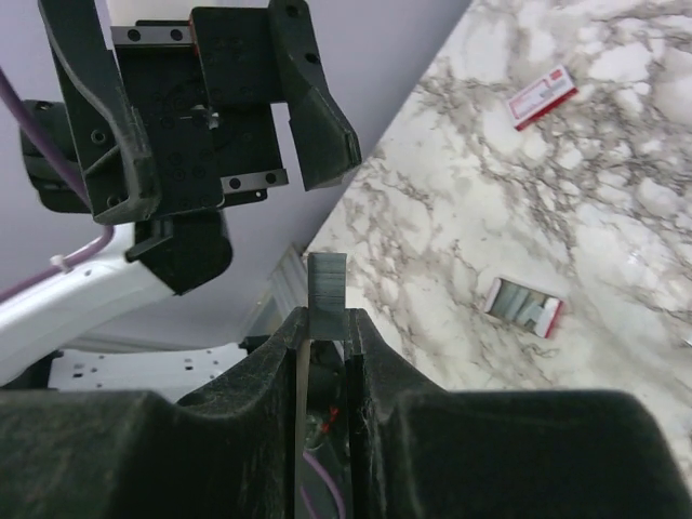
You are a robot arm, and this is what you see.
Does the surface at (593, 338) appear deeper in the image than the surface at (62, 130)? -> Yep.
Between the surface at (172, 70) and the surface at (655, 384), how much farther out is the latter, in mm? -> Around 102 millimeters.
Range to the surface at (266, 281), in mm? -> Around 824 millimeters.
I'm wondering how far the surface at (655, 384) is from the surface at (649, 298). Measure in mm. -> Around 66 millimeters.
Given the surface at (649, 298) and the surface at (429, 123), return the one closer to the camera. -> The surface at (649, 298).
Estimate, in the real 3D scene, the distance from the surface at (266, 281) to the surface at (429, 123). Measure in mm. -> Around 426 millimeters.
